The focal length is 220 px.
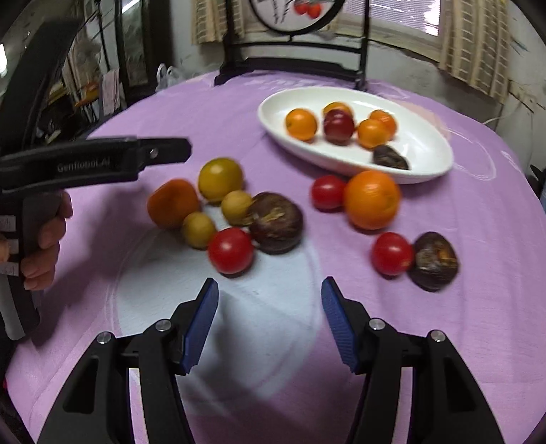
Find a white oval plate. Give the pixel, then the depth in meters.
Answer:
[428,149], 0.231 meters

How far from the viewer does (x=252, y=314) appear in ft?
0.415

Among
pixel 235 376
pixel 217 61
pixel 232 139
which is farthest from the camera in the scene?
pixel 217 61

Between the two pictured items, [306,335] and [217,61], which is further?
[217,61]

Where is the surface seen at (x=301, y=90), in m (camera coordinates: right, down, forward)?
(0.046, -0.213, 0.309)

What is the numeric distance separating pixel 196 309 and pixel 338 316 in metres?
0.062

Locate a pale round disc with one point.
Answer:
(220, 306)

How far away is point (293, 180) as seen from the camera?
205 mm

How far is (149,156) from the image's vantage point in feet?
0.367

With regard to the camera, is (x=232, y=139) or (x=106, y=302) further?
(x=232, y=139)

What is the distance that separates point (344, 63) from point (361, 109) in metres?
0.807

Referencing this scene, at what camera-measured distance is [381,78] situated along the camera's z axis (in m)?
0.783

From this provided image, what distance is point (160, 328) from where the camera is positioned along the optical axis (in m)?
0.070

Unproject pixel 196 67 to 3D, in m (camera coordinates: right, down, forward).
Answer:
(-0.521, -1.068, 1.176)

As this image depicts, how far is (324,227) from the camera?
0.168m

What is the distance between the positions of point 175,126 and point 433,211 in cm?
36.2

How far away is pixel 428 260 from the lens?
0.400 feet

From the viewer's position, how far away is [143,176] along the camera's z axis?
22.2 cm

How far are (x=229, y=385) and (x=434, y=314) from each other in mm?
142
